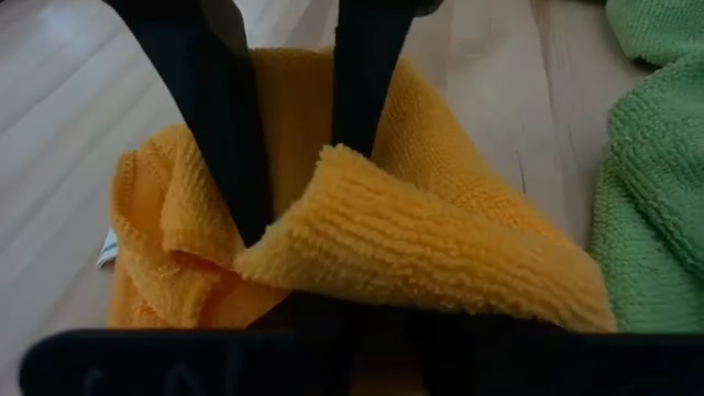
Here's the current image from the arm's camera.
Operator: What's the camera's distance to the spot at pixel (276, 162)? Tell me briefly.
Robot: Approximately 99 millimetres.
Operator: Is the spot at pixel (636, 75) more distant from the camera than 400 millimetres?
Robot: no
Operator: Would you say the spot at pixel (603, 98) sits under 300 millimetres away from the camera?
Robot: yes
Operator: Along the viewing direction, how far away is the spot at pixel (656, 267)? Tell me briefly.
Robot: It's roughly 95 millimetres from the lens.
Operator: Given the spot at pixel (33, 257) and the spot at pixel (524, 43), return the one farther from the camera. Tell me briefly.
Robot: The spot at pixel (524, 43), I'd say.
